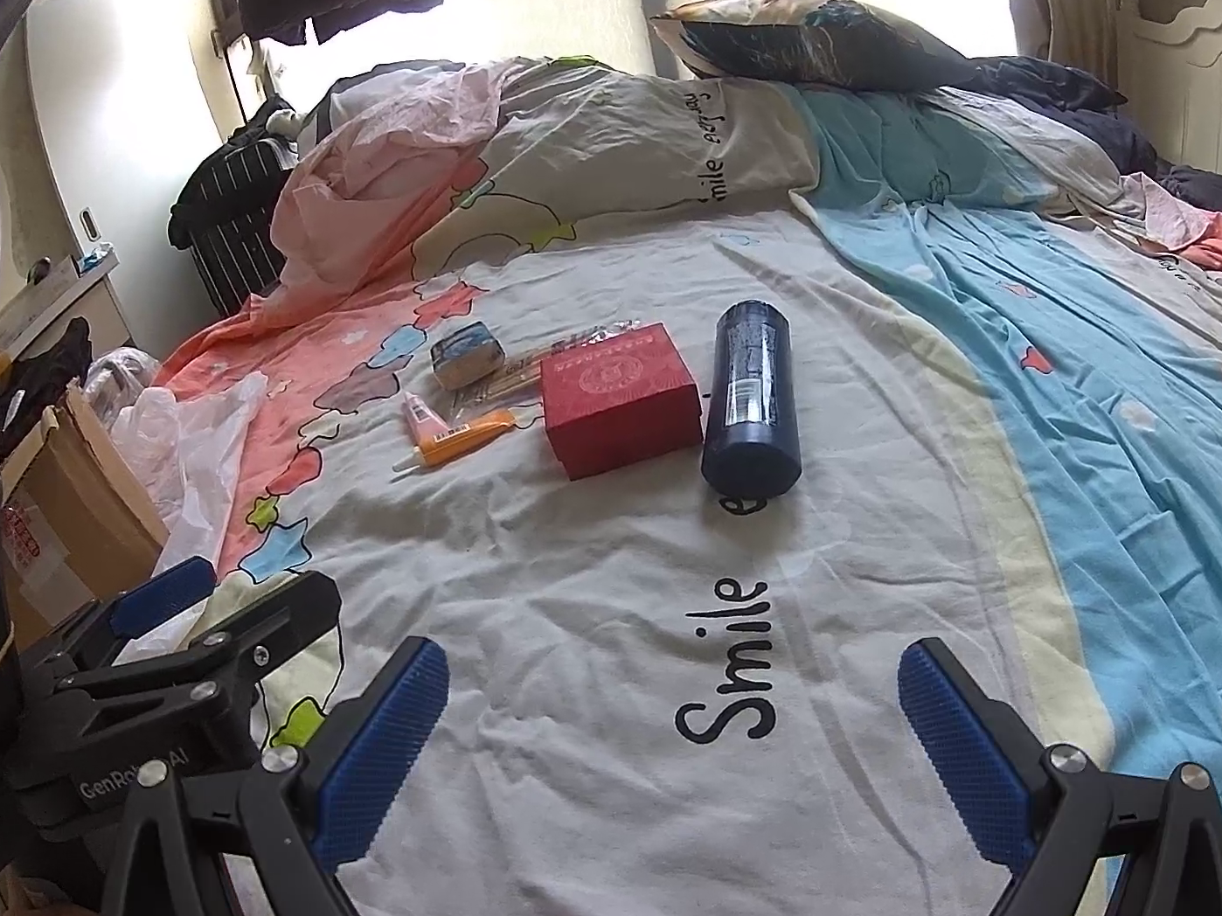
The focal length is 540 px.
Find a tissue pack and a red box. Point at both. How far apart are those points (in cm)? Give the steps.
Tissue pack: pixel (468, 358), depth ~ 32.0 cm
Red box: pixel (621, 411), depth ~ 23.6 cm
Offset in the image plane ~ 11.9 cm
Depth offset = 32.0 - 23.6 = 8.4 cm
Total distance = sqrt(offset in the image plane**2 + depth offset**2) = sqrt(11.9**2 + 8.4**2) = 14.6 cm
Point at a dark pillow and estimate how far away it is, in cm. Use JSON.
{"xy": [813, 39], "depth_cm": 45.8}
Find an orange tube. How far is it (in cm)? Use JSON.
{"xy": [459, 433], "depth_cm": 28.4}
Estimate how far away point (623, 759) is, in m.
0.164
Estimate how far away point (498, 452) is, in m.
0.279
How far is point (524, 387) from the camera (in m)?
0.318
